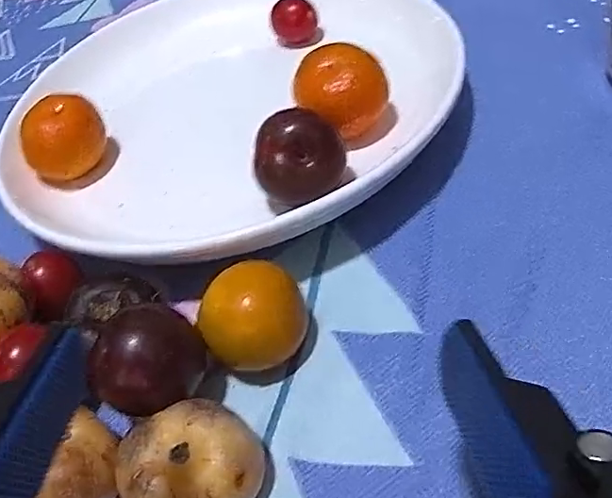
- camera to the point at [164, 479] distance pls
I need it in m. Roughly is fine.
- around 0.16 meters
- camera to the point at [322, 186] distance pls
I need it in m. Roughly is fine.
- around 0.23 meters
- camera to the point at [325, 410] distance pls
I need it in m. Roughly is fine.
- around 0.19 meters
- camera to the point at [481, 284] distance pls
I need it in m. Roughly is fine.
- around 0.22 meters
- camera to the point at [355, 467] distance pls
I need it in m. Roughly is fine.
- around 0.18 meters
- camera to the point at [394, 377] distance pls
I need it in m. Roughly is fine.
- around 0.20 meters
